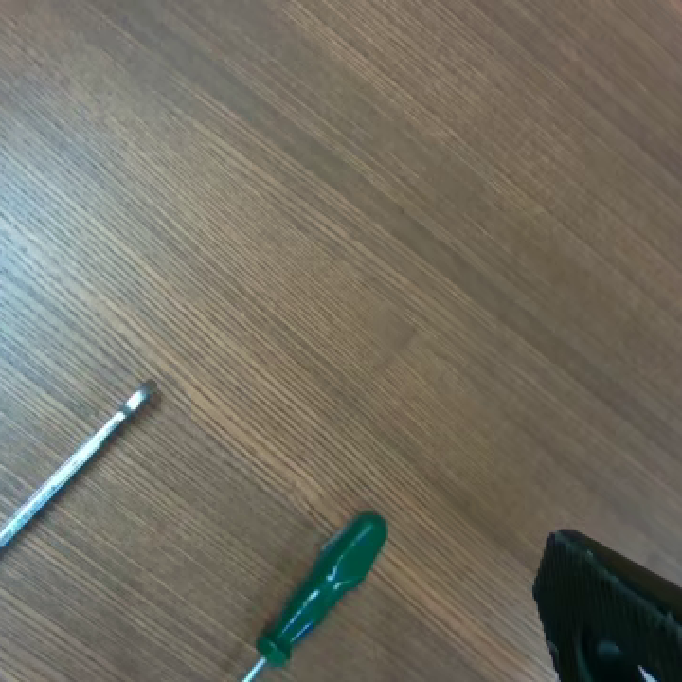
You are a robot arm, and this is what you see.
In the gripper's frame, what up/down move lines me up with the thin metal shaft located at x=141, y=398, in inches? down: 2.5 inches
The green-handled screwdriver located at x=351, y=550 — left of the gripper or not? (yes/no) no
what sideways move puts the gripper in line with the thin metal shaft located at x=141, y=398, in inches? left: 1.8 inches
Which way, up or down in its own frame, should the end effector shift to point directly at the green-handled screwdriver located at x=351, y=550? down
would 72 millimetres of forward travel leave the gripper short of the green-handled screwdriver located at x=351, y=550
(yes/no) yes
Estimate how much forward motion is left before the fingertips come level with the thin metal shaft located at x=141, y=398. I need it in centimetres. 15.1 centimetres
